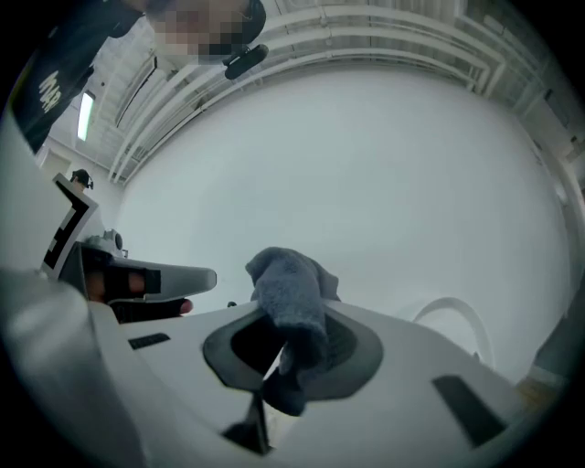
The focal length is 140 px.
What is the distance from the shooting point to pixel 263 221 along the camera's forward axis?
1.596 ft

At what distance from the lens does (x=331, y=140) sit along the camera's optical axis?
49.2cm

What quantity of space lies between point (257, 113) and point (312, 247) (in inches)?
35.33

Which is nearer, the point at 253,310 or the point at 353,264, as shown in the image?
the point at 253,310

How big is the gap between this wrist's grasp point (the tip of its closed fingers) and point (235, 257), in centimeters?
44.2

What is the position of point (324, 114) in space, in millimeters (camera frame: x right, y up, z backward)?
(139, 569, -543)

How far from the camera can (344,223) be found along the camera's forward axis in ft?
1.326

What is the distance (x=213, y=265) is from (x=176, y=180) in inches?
32.09

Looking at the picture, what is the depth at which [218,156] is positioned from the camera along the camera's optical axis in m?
0.689

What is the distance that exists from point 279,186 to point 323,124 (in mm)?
364

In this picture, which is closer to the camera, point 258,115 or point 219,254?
point 219,254

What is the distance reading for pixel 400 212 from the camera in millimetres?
360

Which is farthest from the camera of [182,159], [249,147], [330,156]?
[182,159]

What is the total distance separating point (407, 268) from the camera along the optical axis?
32.1cm

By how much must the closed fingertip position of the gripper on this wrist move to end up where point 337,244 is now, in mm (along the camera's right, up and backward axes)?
(132, 16, -289)

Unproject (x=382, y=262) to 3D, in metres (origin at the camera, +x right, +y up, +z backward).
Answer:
(0.245, -0.087, -0.346)

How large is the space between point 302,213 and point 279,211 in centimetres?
8.4

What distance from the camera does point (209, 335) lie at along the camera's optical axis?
5.1 cm

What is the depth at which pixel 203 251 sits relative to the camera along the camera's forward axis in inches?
21.57

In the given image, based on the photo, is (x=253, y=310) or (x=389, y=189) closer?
(x=253, y=310)

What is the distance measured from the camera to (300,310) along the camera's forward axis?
0.255 feet

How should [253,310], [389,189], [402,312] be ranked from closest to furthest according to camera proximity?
[253,310] < [402,312] < [389,189]

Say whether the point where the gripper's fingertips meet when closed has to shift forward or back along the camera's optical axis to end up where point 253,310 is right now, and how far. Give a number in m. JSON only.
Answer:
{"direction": "back", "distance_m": 0.027}

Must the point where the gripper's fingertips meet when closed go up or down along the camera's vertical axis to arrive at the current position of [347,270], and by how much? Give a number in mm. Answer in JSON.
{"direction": "down", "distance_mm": 55}

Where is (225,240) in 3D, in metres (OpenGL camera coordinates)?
(-0.283, -0.035, -0.521)

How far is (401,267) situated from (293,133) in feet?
2.211

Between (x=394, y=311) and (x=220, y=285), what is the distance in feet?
1.943
